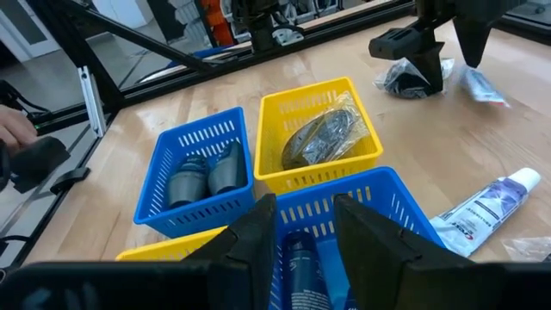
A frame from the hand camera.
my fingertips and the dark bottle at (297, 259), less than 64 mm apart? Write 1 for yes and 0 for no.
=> 0
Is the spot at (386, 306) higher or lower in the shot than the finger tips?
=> lower
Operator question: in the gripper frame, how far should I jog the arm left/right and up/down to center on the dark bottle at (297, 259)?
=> right by 5 mm, down by 86 mm
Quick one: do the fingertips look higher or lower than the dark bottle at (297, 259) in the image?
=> higher
